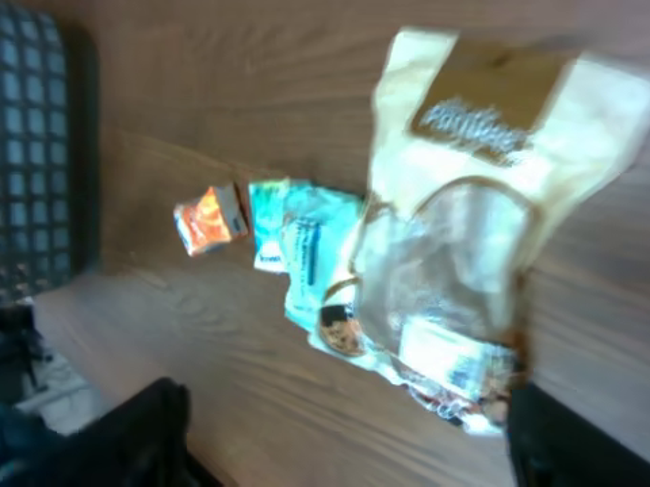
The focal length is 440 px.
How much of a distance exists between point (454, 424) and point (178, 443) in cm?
22.4

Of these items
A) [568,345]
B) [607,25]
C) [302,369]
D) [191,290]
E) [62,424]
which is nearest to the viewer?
[607,25]

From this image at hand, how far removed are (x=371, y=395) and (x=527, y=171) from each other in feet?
0.70

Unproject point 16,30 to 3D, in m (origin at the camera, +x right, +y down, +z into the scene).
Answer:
(-0.331, -0.230, 0.494)

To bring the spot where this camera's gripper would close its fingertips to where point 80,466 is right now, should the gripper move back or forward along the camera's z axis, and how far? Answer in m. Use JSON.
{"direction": "back", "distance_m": 0.031}

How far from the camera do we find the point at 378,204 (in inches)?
11.11

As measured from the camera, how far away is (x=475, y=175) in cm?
23.5

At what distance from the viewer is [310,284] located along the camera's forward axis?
325 mm

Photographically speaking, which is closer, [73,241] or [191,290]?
[191,290]

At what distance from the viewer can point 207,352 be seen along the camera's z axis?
1.619 feet

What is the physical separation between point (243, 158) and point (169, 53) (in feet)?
0.52

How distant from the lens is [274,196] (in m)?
0.35

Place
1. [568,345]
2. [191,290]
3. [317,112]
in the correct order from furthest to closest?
[191,290] → [317,112] → [568,345]

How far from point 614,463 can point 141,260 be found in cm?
57.7

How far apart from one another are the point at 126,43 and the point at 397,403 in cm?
49.5

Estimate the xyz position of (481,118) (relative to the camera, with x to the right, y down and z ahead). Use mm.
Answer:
(84, -67, 229)

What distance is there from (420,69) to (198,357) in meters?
0.40

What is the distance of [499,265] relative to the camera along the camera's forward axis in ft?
0.80

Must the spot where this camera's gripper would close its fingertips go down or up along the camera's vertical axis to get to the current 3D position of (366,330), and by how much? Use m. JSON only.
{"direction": "down", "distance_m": 0.025}

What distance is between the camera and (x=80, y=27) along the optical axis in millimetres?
578

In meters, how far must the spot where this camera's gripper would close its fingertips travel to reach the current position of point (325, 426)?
0.32

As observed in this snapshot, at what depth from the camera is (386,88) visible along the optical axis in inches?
10.82

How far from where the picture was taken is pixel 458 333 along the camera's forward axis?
253mm

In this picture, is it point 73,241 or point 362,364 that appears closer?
point 362,364

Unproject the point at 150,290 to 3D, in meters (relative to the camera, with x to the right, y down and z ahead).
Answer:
(-0.215, 0.058, 0.562)

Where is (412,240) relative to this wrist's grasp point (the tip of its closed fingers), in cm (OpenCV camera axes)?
(4.7, -3.7, 17.3)
